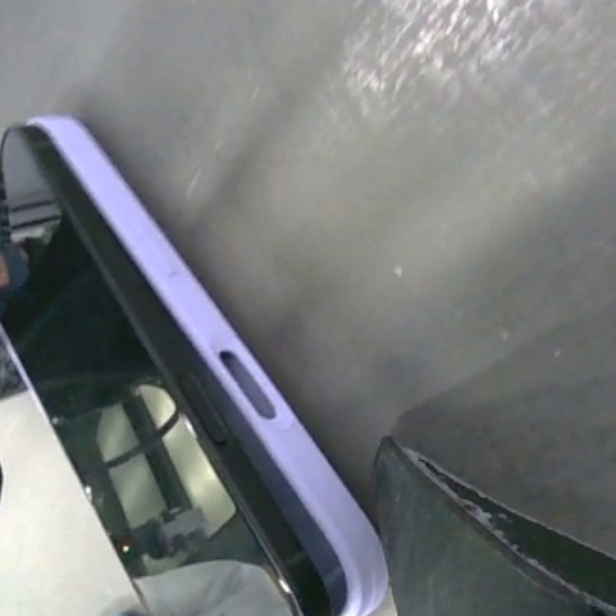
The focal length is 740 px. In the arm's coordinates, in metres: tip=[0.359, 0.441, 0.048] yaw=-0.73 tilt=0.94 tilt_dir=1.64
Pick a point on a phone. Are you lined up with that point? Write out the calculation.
Phone: at (247, 547)
Spot straight below the gripper: (198, 456)
Gap right in the image ≈ 0.015 m
Gap up in the image ≈ -0.014 m
Image right, in the arm's axes = (cos(yaw), sin(yaw)) = (cos(-0.73), sin(-0.73)) = (0.745, -0.667)
Image up, in the arm's axes = (-sin(yaw), cos(yaw)) = (0.667, 0.745)
Move = gap right * image right + gap up * image up = 0.015 * (0.745, -0.667) + (-0.014) * (0.667, 0.745) = (0.002, -0.020) m
Target = tip + move = (0.359, 0.441) + (0.002, -0.020) = (0.361, 0.421) m
Length of the move = sqrt(0.002^2 + (-0.020)^2) = 0.02010 m
Lined up (within 0.02 m)? 0.02010 >= 0.02, so no
